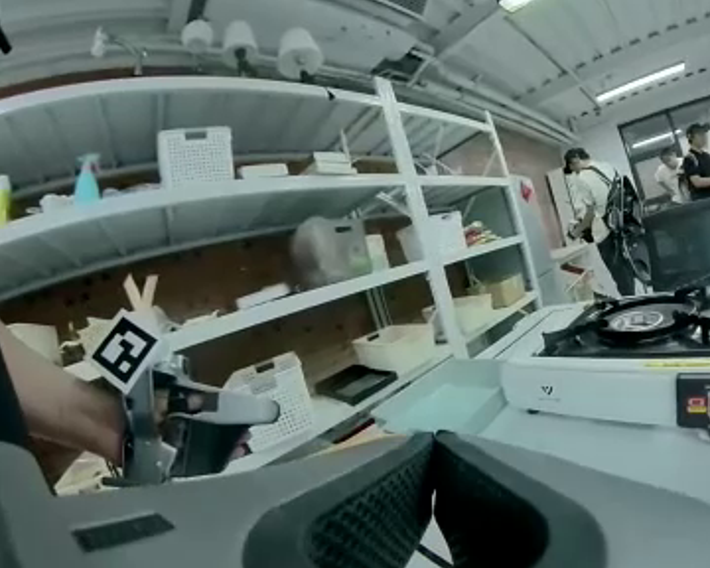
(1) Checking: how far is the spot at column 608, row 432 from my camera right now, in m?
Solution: 0.216
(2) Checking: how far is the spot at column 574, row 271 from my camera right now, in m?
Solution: 2.386
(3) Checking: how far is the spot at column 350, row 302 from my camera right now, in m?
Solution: 1.871
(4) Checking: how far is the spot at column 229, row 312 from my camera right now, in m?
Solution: 1.546
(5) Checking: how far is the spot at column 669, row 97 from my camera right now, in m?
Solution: 2.681
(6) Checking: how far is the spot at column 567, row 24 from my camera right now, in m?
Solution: 1.847
